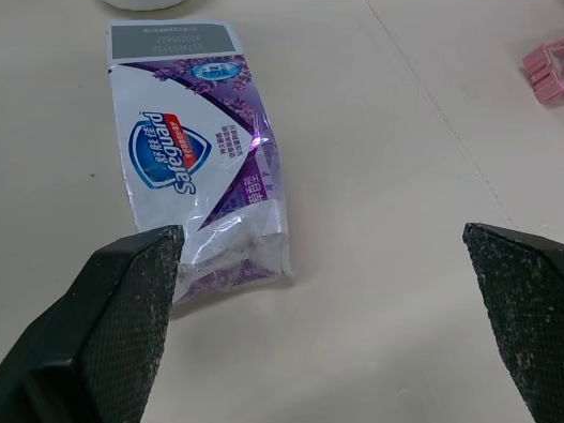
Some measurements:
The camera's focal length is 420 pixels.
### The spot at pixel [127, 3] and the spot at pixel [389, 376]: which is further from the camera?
The spot at pixel [127, 3].

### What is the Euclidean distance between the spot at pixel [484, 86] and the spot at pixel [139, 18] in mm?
201 mm.

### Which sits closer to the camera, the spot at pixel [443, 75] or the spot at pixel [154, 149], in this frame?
The spot at pixel [154, 149].

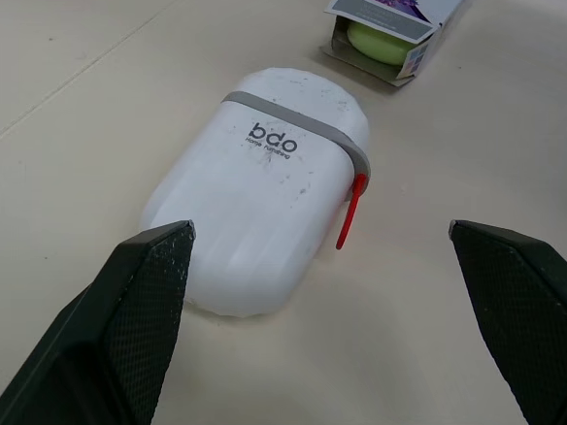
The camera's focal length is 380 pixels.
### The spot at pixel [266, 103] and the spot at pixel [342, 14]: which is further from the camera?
The spot at pixel [342, 14].

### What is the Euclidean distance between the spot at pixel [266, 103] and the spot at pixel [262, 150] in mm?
26 mm.

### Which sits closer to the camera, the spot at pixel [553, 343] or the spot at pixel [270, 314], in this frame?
The spot at pixel [553, 343].

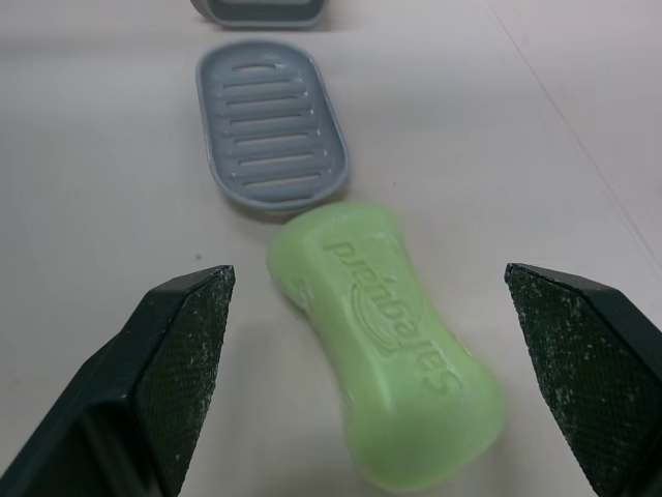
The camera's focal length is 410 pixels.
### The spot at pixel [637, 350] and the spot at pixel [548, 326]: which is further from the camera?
The spot at pixel [548, 326].

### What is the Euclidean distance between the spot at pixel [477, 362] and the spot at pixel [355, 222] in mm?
53 mm.

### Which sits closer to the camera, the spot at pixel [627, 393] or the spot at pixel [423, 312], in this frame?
The spot at pixel [627, 393].

